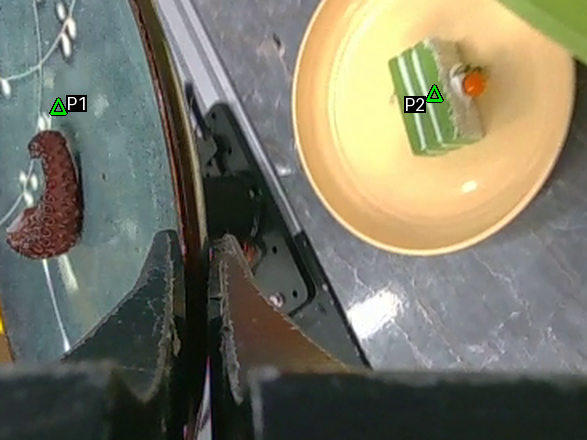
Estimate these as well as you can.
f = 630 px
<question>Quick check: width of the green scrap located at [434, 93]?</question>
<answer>about 36 mm</answer>
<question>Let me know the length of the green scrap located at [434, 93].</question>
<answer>about 66 mm</answer>
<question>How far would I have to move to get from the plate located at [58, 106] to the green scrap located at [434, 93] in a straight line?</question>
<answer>about 240 mm</answer>
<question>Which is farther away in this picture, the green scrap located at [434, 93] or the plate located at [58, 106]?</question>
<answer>the green scrap</answer>
